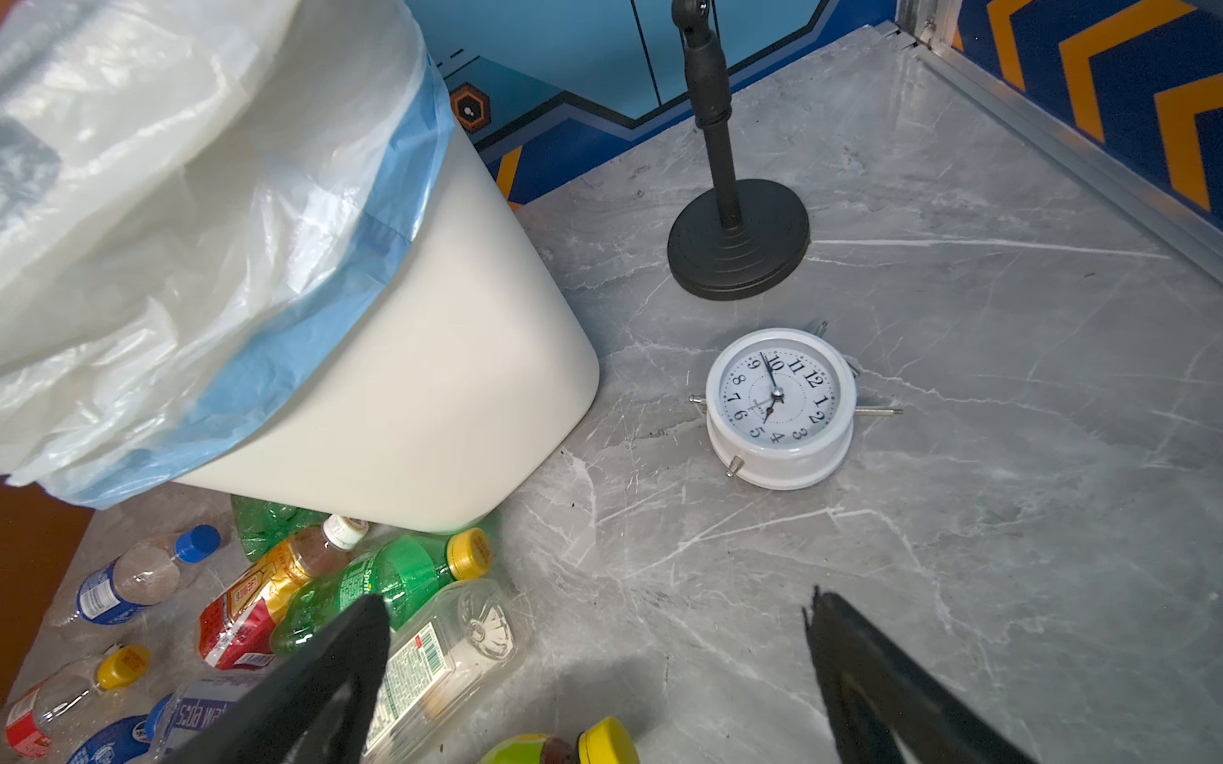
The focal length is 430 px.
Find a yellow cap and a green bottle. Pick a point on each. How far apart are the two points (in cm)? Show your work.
Yellow cap: at (125, 666), depth ≈ 38.3 cm
Green bottle: at (414, 566), depth ≈ 29.3 cm
Offset across the image ≈ 32.1 cm
Depth offset = 38.3 − 29.3 = 9.0 cm
Total distance = √(offset across the image² + depth offset²) = √(32.1² + 9.0²) = 33.3 cm
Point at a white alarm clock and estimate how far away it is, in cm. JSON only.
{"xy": [779, 402], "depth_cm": 25.5}
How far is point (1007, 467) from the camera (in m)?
0.230
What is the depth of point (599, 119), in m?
0.482
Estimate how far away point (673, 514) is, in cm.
28.7
